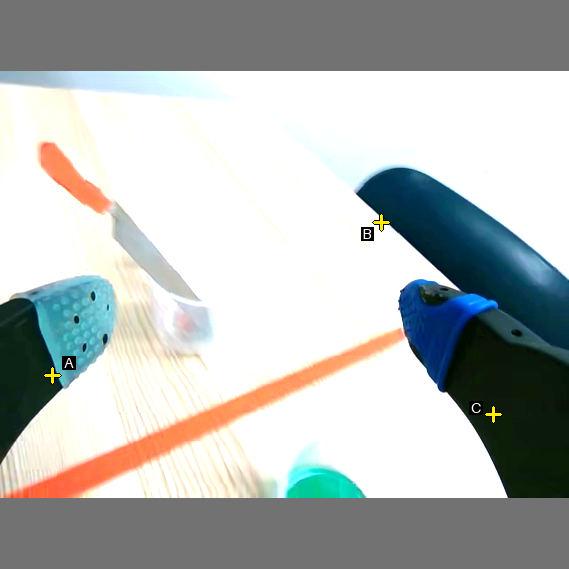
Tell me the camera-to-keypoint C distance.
About 78 millimetres from the camera.
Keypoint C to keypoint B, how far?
About 555 millimetres apart.
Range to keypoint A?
It's roughly 88 millimetres from the lens.
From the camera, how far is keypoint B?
605 millimetres, roughly.
